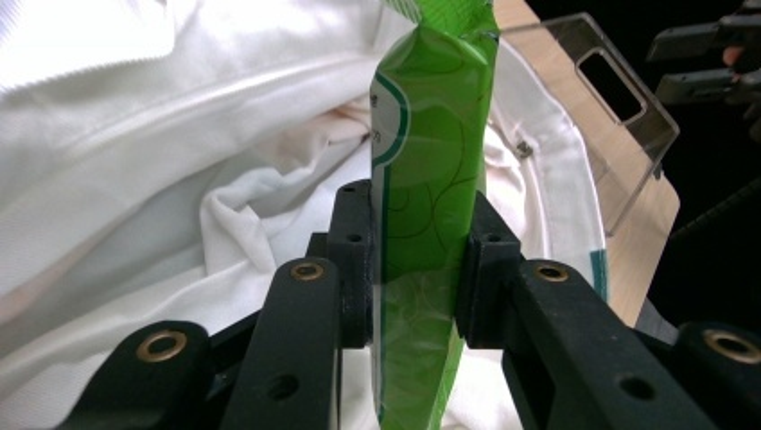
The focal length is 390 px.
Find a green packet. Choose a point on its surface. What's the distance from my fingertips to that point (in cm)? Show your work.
Where the fingertips would meet: pixel (415, 222), depth ≈ 11.2 cm
Green packet: pixel (435, 74), depth ≈ 7.0 cm
Forward = object depth - fingertip depth = 7.0 - 11.2 = -4.2 cm
Right of the fingertips ≈ 0.0 cm
Down from the fingertips ≈ -2.7 cm
Straight-line distance = √(forward² + right² + down²) = √((-4.2)² + 0.0² + (-2.7)²) = 5.0 cm
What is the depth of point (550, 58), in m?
0.496
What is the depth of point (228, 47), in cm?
15.6
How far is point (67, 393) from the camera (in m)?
0.133
